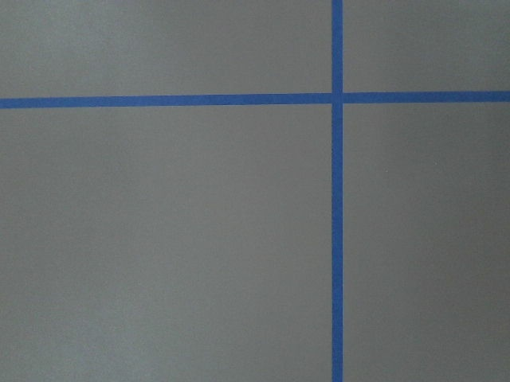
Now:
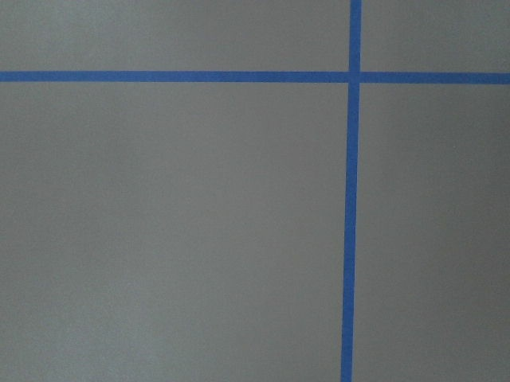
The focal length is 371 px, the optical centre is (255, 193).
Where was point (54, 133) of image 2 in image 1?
[48, 157]
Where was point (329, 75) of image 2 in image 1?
[313, 96]
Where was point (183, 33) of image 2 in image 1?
[172, 59]
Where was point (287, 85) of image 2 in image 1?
[272, 107]
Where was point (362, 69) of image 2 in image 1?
[344, 91]
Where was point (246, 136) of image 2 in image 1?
[234, 157]
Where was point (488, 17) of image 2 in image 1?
[463, 38]
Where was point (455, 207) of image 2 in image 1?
[438, 221]
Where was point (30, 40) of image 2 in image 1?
[23, 68]
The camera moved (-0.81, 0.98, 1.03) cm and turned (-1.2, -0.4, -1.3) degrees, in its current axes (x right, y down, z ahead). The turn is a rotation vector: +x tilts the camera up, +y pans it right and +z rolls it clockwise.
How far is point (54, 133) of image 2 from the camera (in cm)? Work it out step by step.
In image 1: (48, 157)
Lens distortion: small
Without the rotation = (48, 157) rotated by (1.2, 0.4, 1.3) degrees = (52, 145)
Disparity in y = 145 − 133 = 12 px
Pixels from centre = 145 − 193 = -48 px
Depth = (focal length × move down − pixels from centre × move ahead) / disparity = (371 × 0.98 − (-48) × 1.03) / 12 = (363.58 − (-49.44)) / 12 = 413.02 / 12 = 34.4 cm
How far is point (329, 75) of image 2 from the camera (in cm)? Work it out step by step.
In image 1: (313, 96)
Lens distortion: small
Without the rotation = (313, 96) rotated by (1.2, 0.4, 1.3) degrees = (318, 89)
Disparity in y = 89 − 75 = 14 px
Pixels from centre = 89 − 193 = -104 px
Depth = (focal length × move down − pixels from centre × move ahead) / disparity = (371 × 0.98 − (-104) × 1.03) / 14 = (363.58 − (-107.12)) / 14 = 470.7 / 14 = 33.6 cm
